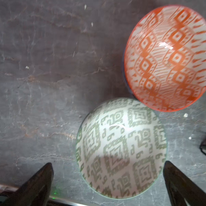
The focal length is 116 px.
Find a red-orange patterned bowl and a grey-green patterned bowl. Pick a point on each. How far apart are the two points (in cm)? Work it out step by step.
Red-orange patterned bowl: at (170, 58), depth ≈ 18.5 cm
Grey-green patterned bowl: at (121, 148), depth ≈ 17.0 cm
Gap in the image plane ≈ 15.0 cm
Depth gap = 18.5 - 17.0 = 1.5 cm
Distance = √(gap in the image plane² + depth gap²) = √(15.0² + 1.5²) = 15.1 cm
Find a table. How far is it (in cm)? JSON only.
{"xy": [16, 89], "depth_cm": 21.4}
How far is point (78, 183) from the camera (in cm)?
23.4
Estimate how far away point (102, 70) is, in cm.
21.2
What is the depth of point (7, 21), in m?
0.202
